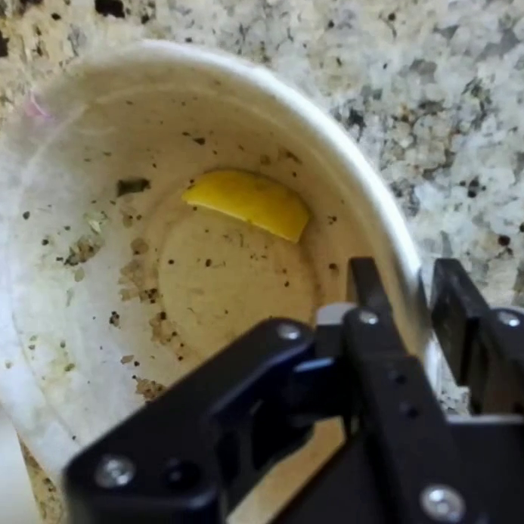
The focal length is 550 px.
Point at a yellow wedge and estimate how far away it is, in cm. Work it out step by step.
Position in the image: (250, 201)
Endpoints: (197, 179), (309, 221)
Size in the image = sqrt((309 - 197)^2 + (221 - 179)^2) = 120 px
Actual size ≈ 5.1 cm
Distance from the camera = focal length * actual size / size in the image = 550 * 5.1 / 120 = 23.4 cm
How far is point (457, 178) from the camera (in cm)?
21.8
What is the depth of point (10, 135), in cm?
20.0
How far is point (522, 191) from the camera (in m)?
0.211
